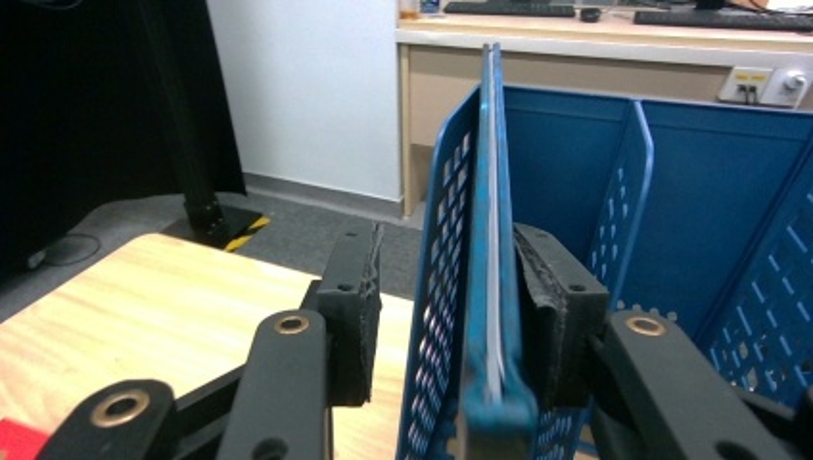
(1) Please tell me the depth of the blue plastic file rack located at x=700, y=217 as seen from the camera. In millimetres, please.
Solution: ~234 millimeters
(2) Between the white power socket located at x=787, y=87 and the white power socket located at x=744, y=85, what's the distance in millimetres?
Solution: ~86 millimeters
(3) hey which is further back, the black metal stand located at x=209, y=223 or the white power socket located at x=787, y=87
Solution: the black metal stand
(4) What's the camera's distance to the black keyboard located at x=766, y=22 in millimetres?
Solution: ~1150 millimeters
